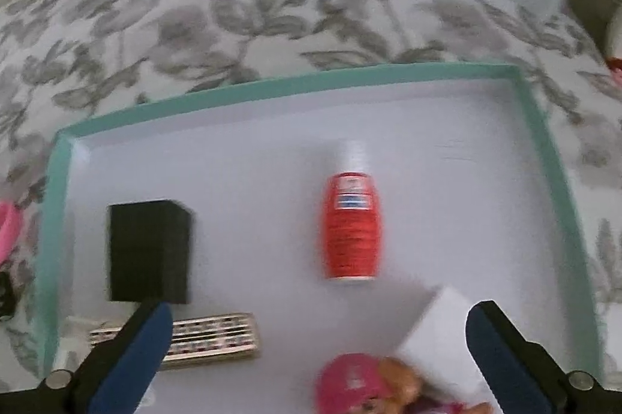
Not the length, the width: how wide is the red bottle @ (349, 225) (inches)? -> Around 1.1 in across.
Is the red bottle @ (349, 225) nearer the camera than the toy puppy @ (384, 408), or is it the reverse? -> The toy puppy is closest.
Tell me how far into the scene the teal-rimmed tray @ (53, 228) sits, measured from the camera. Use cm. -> Estimated at 18.0 cm.
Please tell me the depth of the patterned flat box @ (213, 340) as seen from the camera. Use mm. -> Close to 152 mm.
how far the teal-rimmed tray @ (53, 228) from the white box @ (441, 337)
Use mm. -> Around 216 mm, point to point.
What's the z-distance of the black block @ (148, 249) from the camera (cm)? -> Around 16.4 cm.
